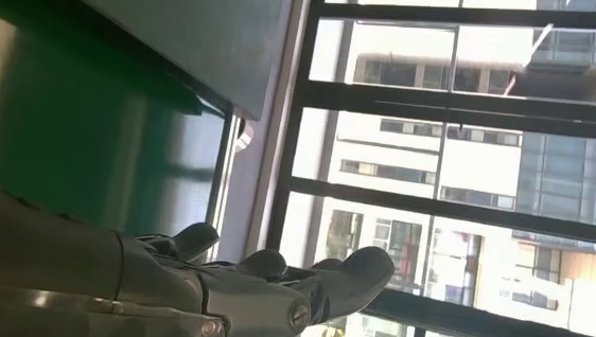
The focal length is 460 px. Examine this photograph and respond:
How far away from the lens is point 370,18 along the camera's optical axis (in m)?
2.541

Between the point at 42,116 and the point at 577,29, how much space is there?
2462mm

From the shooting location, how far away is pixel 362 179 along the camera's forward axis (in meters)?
2.398

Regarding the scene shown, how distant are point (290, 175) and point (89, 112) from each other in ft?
6.970

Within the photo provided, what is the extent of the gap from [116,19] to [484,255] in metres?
2.117

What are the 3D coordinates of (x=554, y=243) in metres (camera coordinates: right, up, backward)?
(1.115, -0.324, -2.080)

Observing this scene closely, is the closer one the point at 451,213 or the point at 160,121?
the point at 160,121

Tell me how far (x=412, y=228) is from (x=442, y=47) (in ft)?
3.110

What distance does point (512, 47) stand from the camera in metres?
2.279

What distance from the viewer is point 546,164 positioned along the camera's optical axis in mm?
2152

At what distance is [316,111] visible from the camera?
8.328 feet

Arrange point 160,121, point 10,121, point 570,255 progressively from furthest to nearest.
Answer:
point 570,255
point 160,121
point 10,121

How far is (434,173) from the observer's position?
2.293m

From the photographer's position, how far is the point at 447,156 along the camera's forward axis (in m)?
2.289

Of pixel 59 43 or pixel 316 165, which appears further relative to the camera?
pixel 316 165

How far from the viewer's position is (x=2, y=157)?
1.079ft

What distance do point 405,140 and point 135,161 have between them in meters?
2.017

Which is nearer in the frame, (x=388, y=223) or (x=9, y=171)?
(x=9, y=171)

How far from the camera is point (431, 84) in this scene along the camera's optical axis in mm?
2379

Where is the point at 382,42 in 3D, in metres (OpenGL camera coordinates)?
(0.458, 0.690, -2.499)

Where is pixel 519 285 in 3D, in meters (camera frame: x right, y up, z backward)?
(0.966, -0.511, -2.089)

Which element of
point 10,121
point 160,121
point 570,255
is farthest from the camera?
point 570,255

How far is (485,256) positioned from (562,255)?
30.7 cm
